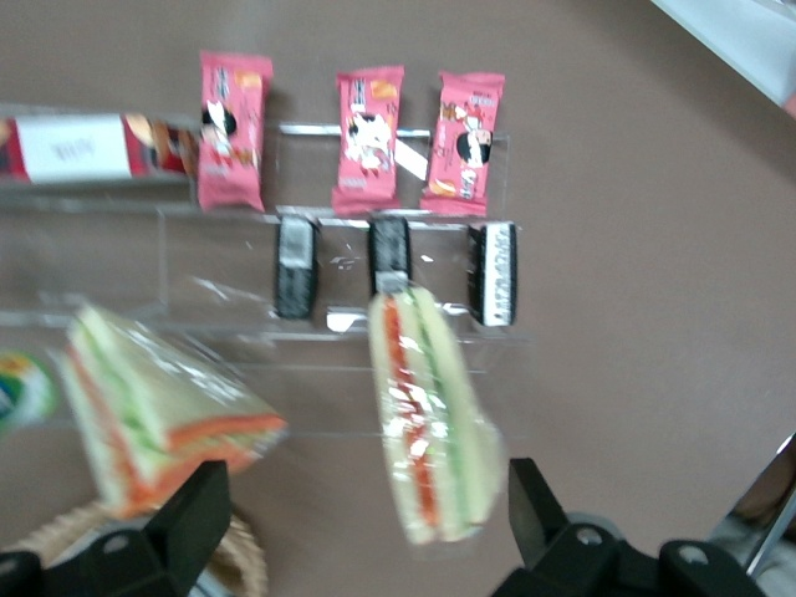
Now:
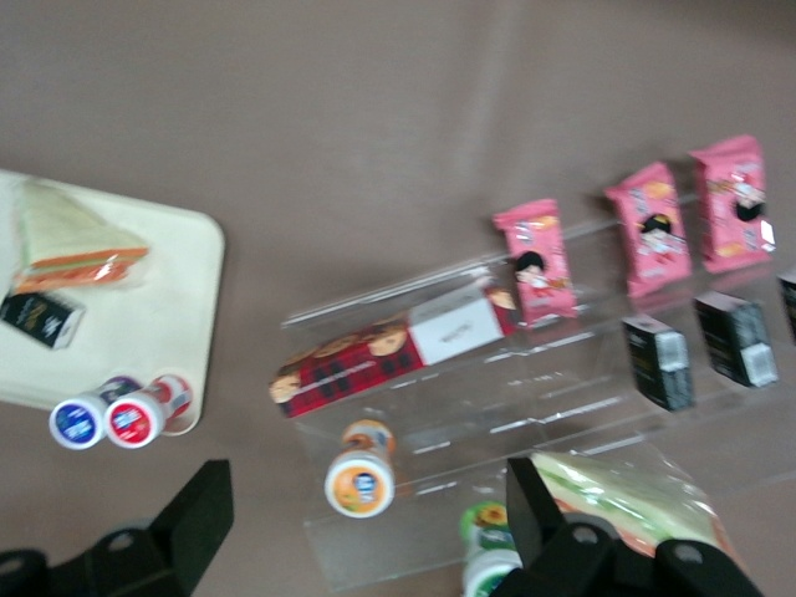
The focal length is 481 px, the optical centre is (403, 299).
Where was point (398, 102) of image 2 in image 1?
out of view
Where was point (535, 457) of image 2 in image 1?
[87, 311]
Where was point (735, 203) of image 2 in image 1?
[459, 135]
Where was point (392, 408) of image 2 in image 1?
[49, 261]
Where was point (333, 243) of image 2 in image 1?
[31, 37]
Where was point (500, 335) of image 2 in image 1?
[130, 174]
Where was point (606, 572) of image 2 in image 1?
on the gripper
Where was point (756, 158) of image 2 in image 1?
[495, 96]
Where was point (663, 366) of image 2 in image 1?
[282, 258]
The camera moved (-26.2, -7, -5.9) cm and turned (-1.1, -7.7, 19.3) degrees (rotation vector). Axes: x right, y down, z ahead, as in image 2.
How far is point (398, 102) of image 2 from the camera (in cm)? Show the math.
Same point in image 1: out of view, so can't triangulate
Estimated depth ≈ 50.8 cm
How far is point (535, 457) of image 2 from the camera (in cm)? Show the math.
Same point in image 1: (87, 311)
Lens distortion: small
Corrected for the turn = (87, 311) rotated by (1.1, 7.7, -19.3) degrees = (190, 387)
Disparity in x = 190 − 535 = -345 px
Pixels from centre = 190 − 403 = -213 px
Depth = (focal length × move right − pixels from centre × move ahead) ÷ disparity = (481 × (-26.2) − (-213) × (-5.9)) ÷ (-345) = (-12602.2 − 1256.7) ÷ (-345) = -13858.9 ÷ (-345) = 40.2 cm
